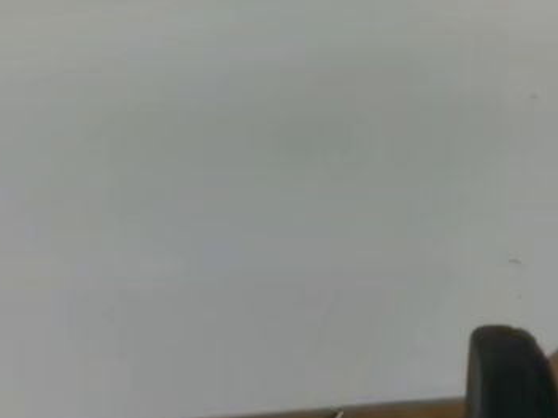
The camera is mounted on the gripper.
Prompt: From where this photo was taken, how far away is the surface at (0, 240)? A rough figure will do. Tell me briefly.
Response: Approximately 48 centimetres.

Prompt: Determine whether the surface at (290, 124) is located at a distance greater than 70 centimetres from the camera. (yes/no)
Response: No

Prompt: Distance of the surface at (511, 288) from the lens? A rough figure will do. Answer in a sentence.
Response: Its depth is about 46 centimetres.

